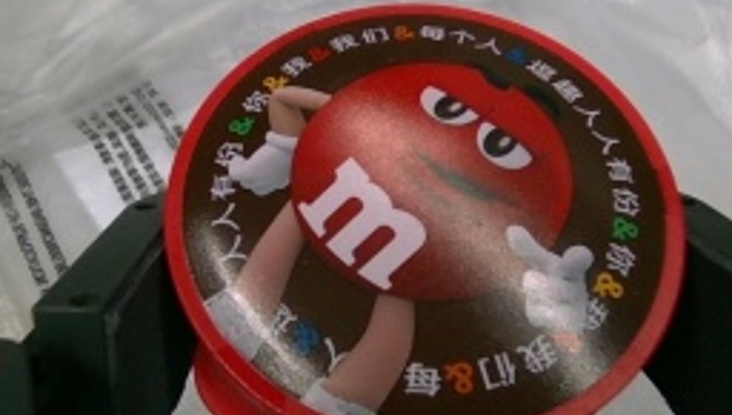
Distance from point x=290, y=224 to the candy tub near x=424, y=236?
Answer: Just about 1.7 centimetres.
